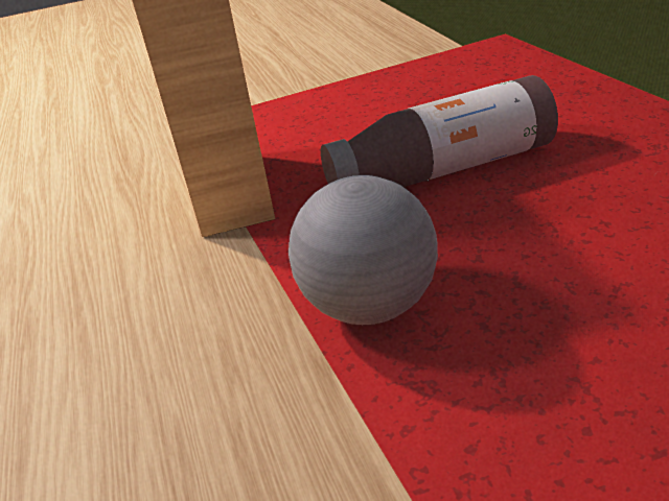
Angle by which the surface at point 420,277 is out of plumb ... 1°
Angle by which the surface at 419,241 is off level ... 64°
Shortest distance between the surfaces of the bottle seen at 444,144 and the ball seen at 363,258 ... 5 cm
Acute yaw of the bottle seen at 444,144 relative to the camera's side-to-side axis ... 20°
